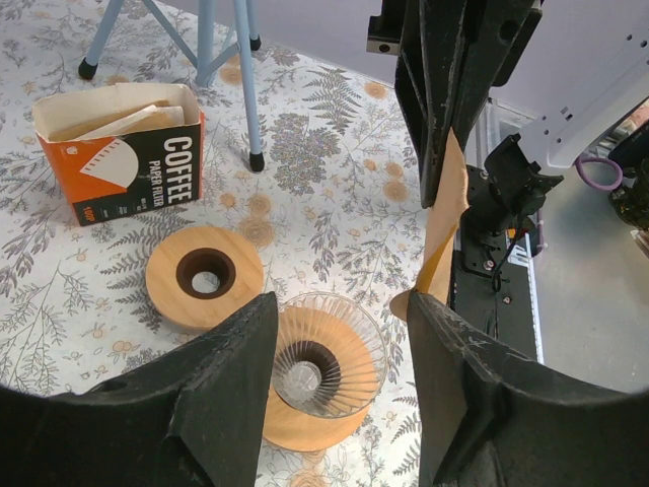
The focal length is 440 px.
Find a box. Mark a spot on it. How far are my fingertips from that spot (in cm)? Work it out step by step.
Where the fingertips would meet: pixel (343, 303), depth ≈ 14.9 cm
Box: pixel (125, 175), depth ≈ 43.9 cm
Ahead = object depth - fingertip depth = 43.9 - 14.9 = 29.0 cm
Right of the fingertips ≈ -22.5 cm
Down from the fingertips ≈ -9.3 cm
Distance = √(ahead² + right² + down²) = √(29.0² + (-22.5)² + (-9.3)²) = 37.9 cm
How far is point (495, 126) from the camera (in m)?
0.799
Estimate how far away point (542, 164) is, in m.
0.514
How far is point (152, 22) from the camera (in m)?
0.670
